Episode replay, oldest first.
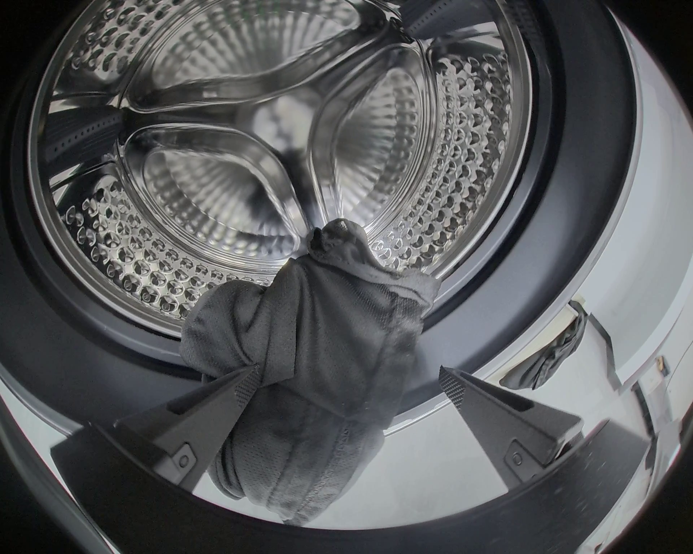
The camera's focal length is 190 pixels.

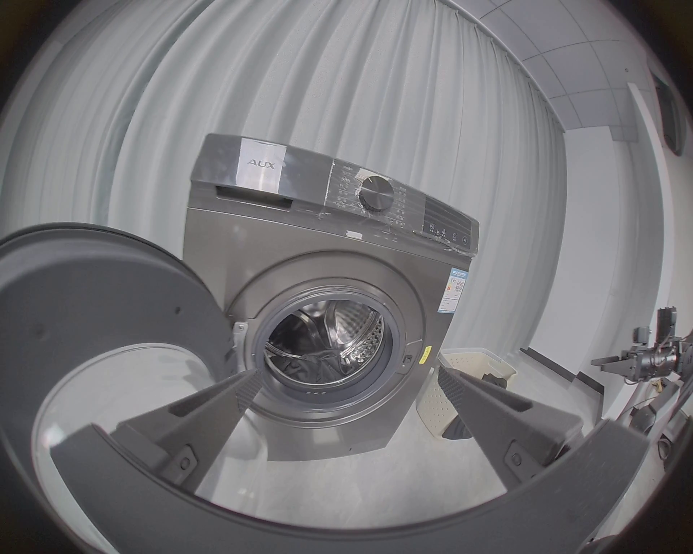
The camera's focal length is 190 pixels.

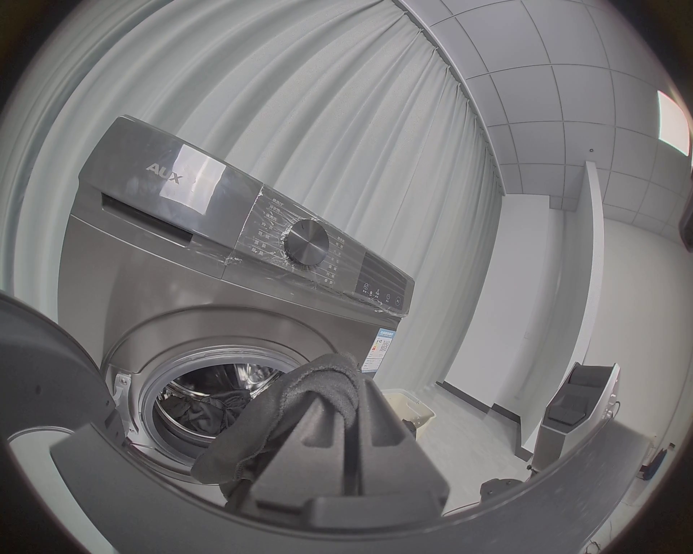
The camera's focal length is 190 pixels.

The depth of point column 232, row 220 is 19 centimeters.
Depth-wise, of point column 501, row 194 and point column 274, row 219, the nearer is point column 274, row 219.
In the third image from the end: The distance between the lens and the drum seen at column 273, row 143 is 21 centimeters.
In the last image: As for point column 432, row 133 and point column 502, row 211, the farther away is point column 502, row 211.
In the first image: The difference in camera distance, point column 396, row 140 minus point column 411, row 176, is -4 centimeters.
